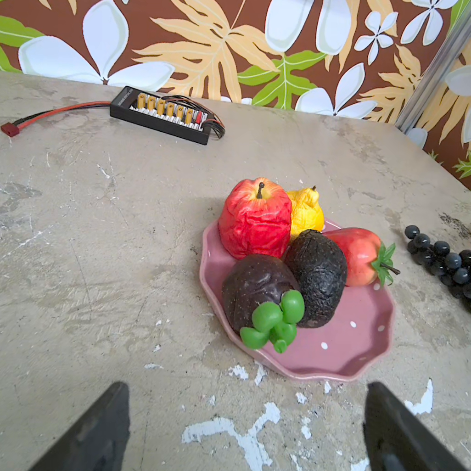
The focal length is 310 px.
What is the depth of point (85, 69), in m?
0.503
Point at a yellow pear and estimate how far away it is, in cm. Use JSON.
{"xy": [307, 210], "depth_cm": 31.6}
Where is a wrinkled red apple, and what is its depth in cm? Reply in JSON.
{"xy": [254, 221], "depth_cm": 26.2}
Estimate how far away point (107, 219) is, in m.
0.304
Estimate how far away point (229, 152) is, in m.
0.459
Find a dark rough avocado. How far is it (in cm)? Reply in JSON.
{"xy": [316, 278], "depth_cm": 25.1}
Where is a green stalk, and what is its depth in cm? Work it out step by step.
Location: (268, 316)
Opposite edges: (257, 349), (297, 291)
Apparent size = sqrt((297 - 257)^2 + (349 - 291)^2) = 70 px
Physical size: about 4.7 cm
Depth = focal length * physical size / apparent size = 310 * 4.7 / 70 = 20.8 cm
